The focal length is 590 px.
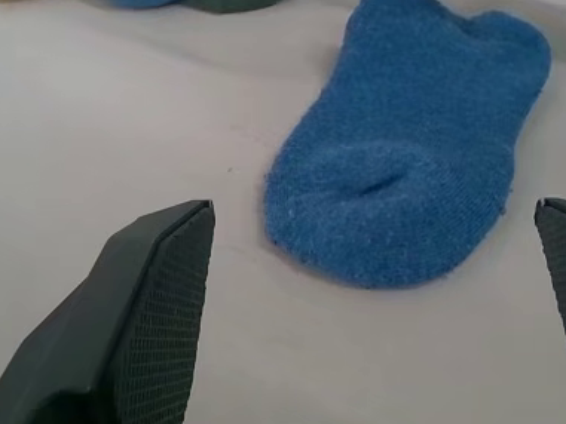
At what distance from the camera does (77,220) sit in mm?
184

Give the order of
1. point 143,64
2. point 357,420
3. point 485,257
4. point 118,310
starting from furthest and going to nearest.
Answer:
point 143,64
point 485,257
point 357,420
point 118,310

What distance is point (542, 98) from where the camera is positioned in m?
0.234

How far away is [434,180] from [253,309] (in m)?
0.067

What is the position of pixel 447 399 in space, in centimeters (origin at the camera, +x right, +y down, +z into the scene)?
(3.9, 4.4, 13.7)

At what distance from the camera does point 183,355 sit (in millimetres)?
86

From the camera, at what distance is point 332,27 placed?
27.7 centimetres

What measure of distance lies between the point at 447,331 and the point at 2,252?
12.8 cm

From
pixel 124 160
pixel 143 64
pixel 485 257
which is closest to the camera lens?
pixel 485 257

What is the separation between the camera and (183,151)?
210 mm

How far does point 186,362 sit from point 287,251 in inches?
3.48

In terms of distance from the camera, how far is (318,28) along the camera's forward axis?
0.276m

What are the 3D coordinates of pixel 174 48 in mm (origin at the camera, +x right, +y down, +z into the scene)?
(-49, -75, 265)

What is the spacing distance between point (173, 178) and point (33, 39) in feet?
0.427

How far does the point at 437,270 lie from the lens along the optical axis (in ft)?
0.537

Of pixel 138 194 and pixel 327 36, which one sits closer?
pixel 138 194

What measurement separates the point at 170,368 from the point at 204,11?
0.811 ft

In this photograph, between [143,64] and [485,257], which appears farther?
[143,64]

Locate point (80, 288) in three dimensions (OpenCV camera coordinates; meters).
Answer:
(-0.024, 0.009, 0.073)

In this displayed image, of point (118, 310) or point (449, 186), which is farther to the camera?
point (449, 186)

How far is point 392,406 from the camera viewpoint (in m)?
0.136

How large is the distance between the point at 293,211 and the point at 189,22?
0.151 m

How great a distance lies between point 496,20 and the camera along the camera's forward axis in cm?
24.9
